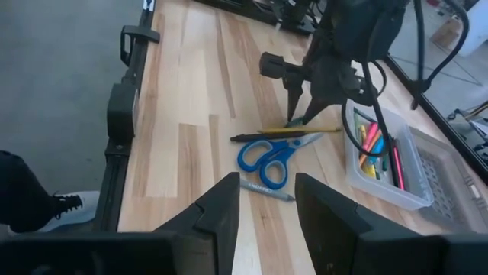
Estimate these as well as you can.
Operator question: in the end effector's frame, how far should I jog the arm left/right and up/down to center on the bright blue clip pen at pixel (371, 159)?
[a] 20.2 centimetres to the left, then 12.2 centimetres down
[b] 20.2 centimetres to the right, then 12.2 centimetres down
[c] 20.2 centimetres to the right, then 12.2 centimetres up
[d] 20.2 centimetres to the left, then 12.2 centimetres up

[b]

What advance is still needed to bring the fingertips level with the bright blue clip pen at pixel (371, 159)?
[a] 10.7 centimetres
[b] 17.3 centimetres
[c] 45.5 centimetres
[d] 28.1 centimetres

[d]

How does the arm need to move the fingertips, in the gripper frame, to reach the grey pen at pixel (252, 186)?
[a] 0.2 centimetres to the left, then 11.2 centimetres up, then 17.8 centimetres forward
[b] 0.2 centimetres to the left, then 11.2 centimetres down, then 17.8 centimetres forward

[b]

